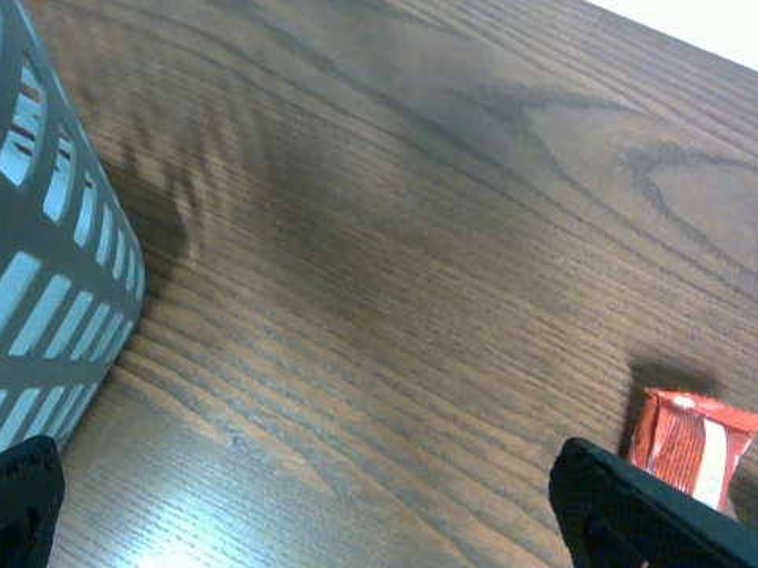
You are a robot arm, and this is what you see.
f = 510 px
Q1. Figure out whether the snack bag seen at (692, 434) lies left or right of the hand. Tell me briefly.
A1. Hmm, right.

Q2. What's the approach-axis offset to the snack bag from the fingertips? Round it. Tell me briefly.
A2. 12 cm or so.

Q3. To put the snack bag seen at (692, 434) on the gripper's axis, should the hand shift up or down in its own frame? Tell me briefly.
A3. You'd move down.

